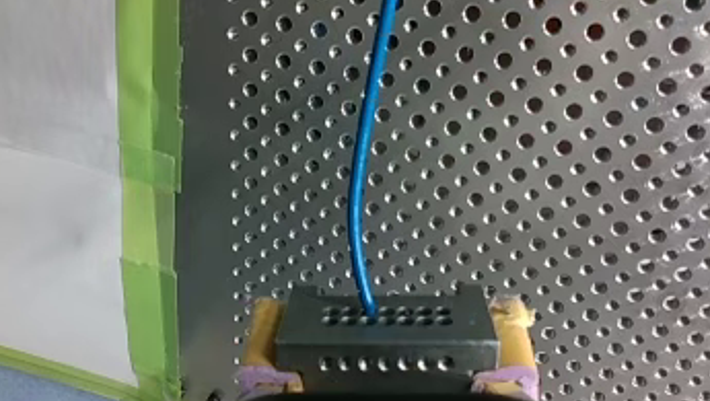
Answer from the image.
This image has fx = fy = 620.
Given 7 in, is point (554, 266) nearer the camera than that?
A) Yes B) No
B
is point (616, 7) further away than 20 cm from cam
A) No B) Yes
B
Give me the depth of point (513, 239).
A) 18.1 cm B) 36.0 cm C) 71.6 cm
B
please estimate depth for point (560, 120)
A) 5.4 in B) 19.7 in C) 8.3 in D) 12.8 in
D
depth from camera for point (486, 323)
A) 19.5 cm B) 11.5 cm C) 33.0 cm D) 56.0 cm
B
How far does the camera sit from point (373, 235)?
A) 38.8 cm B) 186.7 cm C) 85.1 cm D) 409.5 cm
A
